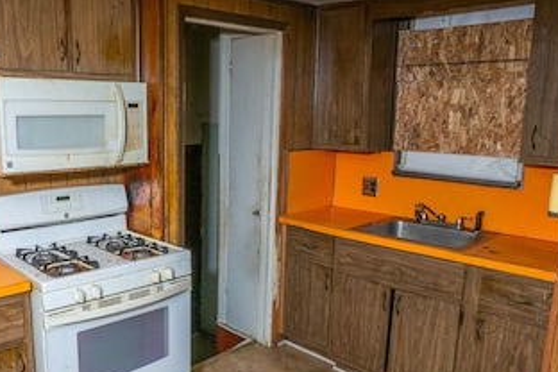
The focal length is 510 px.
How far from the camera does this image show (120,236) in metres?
2.68

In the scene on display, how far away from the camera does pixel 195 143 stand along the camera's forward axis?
12.1 feet

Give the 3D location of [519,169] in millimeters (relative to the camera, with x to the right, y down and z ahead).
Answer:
(1260, -84, 3099)

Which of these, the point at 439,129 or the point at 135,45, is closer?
the point at 135,45

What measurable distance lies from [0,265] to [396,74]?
8.40 feet

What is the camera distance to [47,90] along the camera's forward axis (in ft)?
7.00

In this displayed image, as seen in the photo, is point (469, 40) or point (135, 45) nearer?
point (135, 45)

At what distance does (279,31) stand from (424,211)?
1420 millimetres

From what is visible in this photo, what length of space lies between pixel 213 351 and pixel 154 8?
2.39m

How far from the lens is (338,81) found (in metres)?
3.41

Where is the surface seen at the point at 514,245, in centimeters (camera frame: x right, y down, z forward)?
(117, 32, 292)

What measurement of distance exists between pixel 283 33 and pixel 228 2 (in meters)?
0.49

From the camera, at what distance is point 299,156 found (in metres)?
3.49

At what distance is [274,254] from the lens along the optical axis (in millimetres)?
3443

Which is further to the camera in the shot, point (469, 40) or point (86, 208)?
point (469, 40)

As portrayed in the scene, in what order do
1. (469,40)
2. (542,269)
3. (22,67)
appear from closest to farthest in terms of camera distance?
(22,67) < (542,269) < (469,40)

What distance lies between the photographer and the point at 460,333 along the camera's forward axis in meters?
2.76

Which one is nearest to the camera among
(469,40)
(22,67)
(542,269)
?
(22,67)

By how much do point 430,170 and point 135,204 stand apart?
1837mm

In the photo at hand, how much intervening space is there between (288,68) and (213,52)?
0.61 metres

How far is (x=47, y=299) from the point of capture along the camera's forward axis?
1.90 meters

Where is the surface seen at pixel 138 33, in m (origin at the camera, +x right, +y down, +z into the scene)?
(-0.74, -0.80, 2.62)

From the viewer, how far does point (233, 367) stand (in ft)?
10.5
